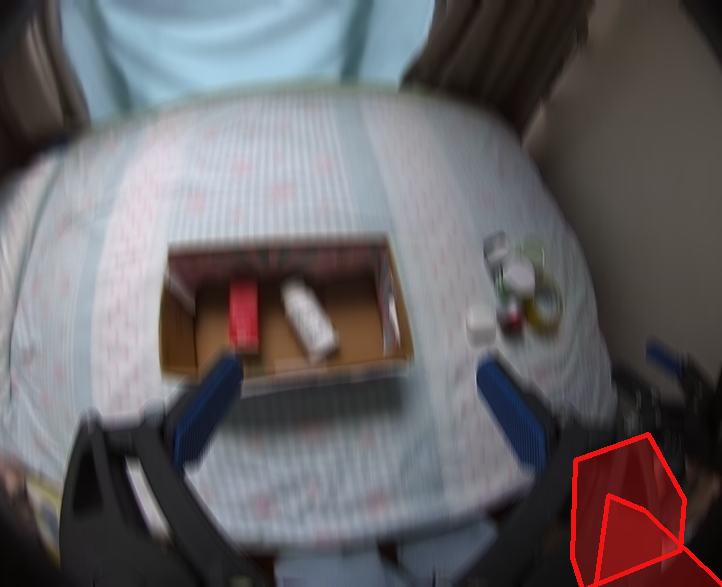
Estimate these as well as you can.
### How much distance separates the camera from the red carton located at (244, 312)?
364 mm

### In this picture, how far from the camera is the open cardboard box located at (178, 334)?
319 mm

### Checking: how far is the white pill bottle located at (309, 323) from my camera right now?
371 mm

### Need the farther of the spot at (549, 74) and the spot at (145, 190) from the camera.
the spot at (549, 74)

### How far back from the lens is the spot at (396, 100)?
649 mm

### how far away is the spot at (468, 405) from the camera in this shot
397 mm

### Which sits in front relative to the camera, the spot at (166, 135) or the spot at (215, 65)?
the spot at (166, 135)

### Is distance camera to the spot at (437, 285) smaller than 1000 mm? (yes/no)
yes

